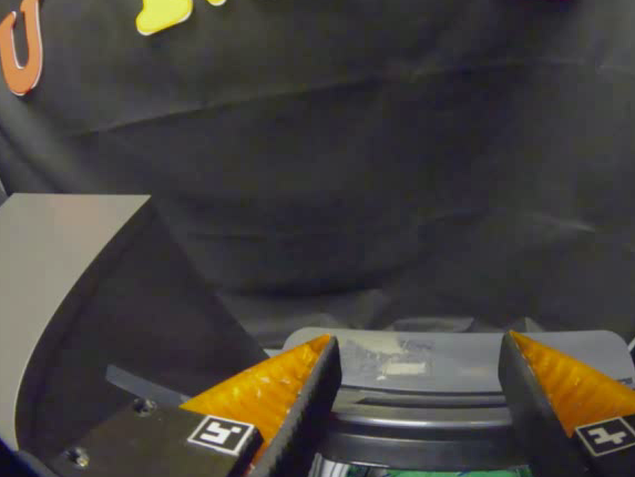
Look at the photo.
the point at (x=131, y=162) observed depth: 59.7 cm
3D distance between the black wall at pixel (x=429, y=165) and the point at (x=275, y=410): 45.0 cm
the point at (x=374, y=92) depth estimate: 40.9 cm
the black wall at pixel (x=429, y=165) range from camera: 47.4 cm
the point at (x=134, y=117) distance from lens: 51.5 cm
